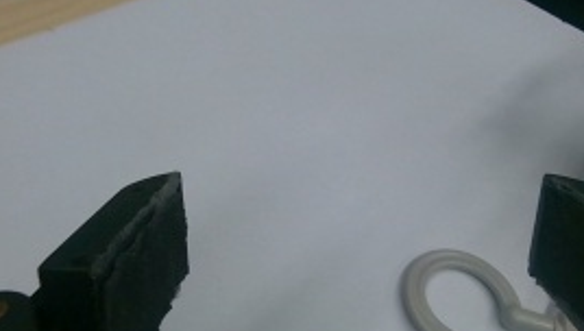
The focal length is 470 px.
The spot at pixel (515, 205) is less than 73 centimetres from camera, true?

Yes

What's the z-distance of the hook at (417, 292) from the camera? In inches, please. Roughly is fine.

10 inches

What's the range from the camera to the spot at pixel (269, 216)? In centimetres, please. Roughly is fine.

27 centimetres

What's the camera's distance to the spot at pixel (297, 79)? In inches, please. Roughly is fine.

14 inches

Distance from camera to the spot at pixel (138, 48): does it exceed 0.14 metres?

Yes

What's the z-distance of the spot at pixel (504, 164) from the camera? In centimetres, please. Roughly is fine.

33 centimetres

